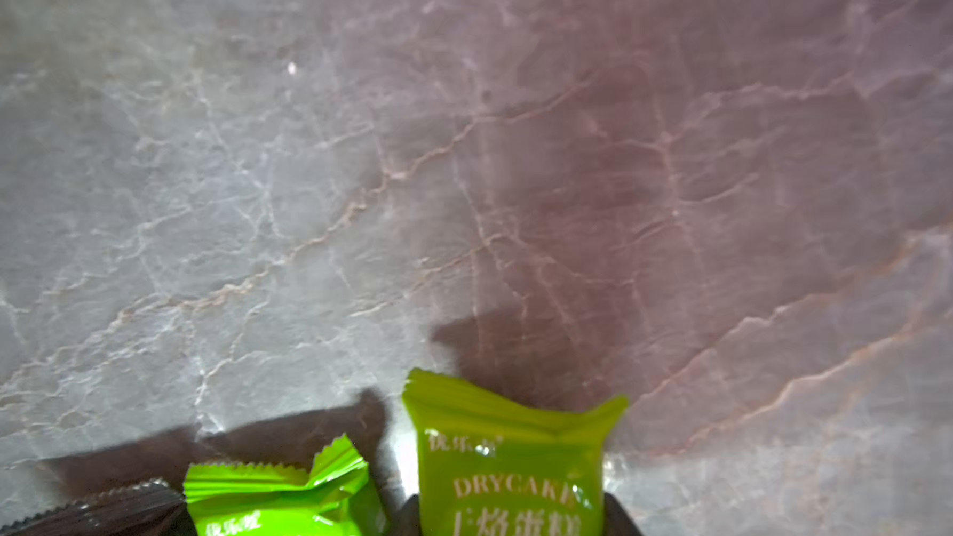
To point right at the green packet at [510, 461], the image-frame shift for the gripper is up.
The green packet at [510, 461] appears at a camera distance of 0.08 m.
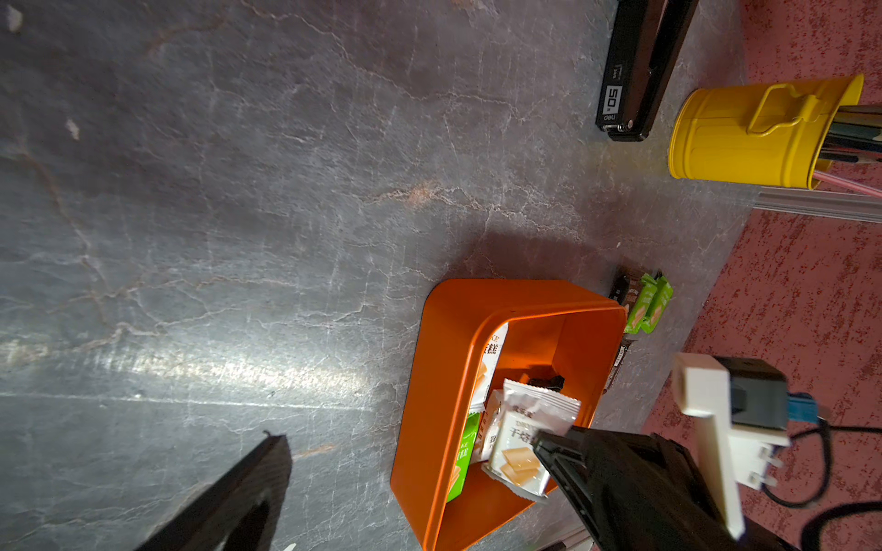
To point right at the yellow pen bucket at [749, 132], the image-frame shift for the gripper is up.
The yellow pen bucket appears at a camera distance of 0.29 m.
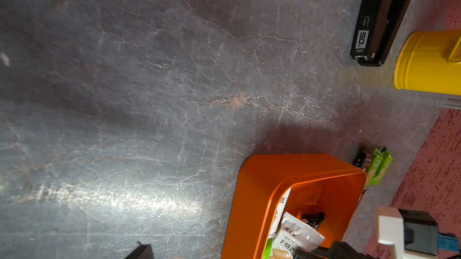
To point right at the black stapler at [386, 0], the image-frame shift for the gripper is up.
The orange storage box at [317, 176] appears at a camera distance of 0.20 m.
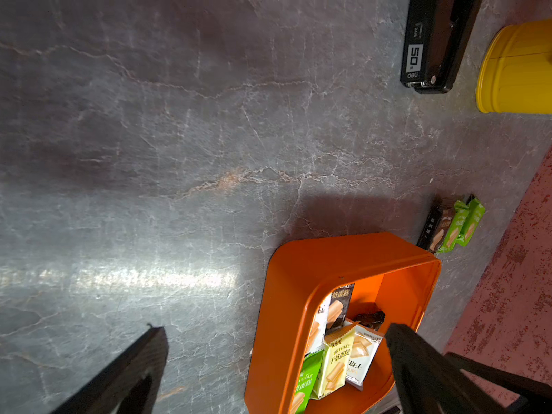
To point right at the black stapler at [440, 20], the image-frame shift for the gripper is up.
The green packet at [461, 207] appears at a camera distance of 0.35 m.
